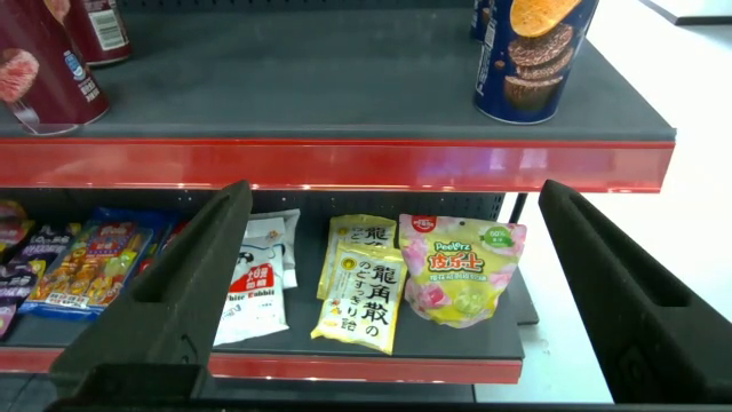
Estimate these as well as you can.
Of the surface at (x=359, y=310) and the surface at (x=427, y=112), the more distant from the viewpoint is the surface at (x=359, y=310).
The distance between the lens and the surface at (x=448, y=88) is 33.5 centimeters.
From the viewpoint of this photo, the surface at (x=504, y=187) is 30.0 centimeters away.
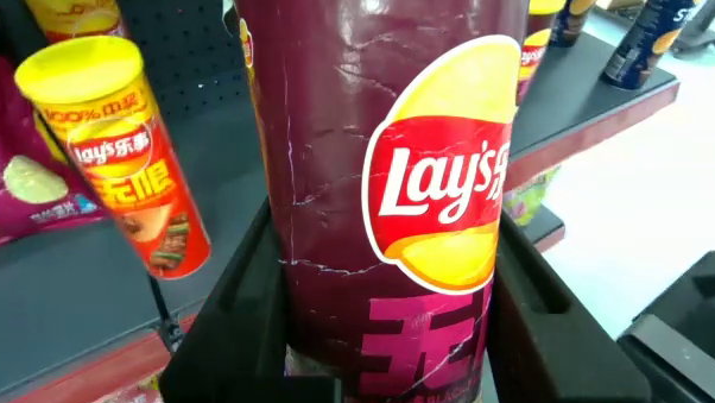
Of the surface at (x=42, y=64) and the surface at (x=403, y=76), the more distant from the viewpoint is the surface at (x=42, y=64).
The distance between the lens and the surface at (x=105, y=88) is 23.2 centimeters.
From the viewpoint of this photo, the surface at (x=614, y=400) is 6.1 centimeters away.
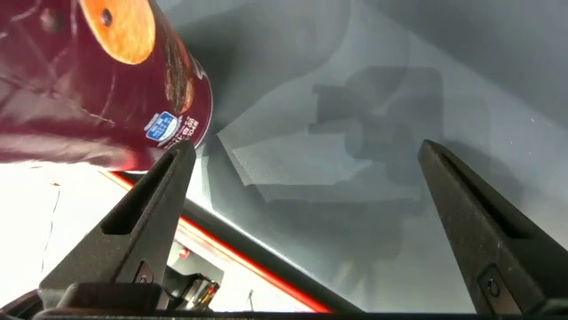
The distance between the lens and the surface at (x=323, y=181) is 14.3 centimeters.
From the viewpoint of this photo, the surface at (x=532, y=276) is 6.5 centimeters away.
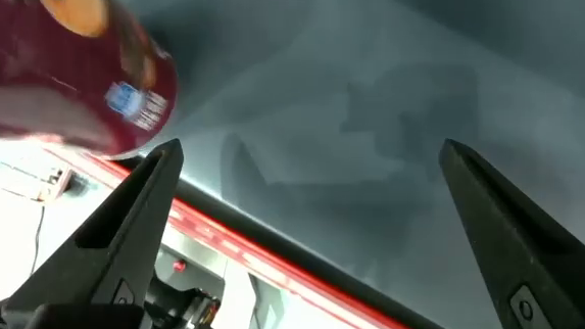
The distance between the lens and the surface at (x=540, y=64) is 17.9 centimeters.
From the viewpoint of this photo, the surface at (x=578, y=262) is 7.5 centimeters away.
